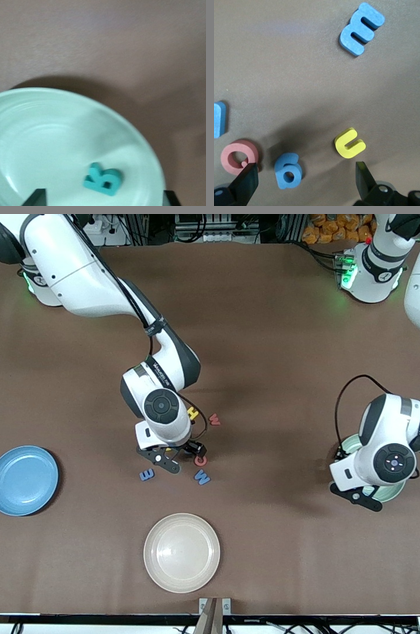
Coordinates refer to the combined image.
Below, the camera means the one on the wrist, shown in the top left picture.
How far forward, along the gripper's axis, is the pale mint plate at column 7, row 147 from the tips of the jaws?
Around 4 cm to go.

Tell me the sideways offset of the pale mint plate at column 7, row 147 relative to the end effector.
It's 10 cm to the left.

